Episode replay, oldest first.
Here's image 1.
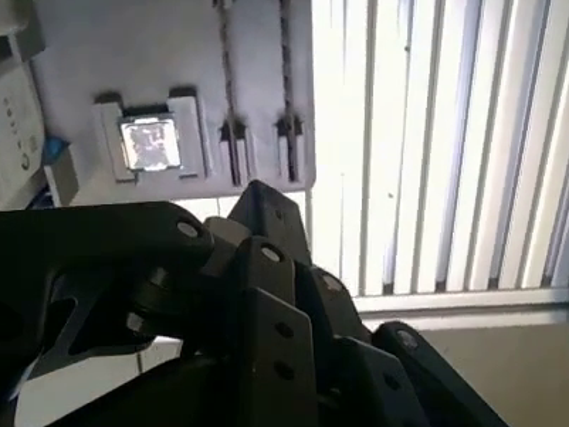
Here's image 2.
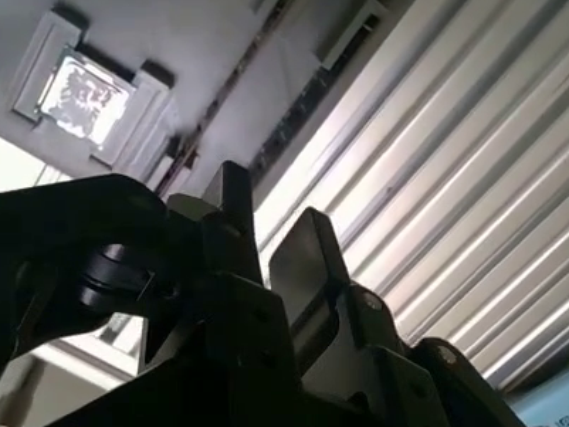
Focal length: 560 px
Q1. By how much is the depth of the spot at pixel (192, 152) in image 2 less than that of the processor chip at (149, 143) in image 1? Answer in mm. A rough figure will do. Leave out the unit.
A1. 65

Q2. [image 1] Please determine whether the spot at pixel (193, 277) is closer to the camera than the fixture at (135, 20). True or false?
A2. true

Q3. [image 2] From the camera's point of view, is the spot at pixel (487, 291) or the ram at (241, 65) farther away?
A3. spot at pixel (487, 291)

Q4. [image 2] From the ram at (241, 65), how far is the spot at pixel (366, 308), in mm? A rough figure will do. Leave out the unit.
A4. 180

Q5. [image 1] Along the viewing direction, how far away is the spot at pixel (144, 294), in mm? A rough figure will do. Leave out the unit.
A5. 103

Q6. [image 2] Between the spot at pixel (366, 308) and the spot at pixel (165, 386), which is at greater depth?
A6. spot at pixel (366, 308)

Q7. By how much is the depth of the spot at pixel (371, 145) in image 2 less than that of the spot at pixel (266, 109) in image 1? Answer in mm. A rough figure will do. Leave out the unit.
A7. 52

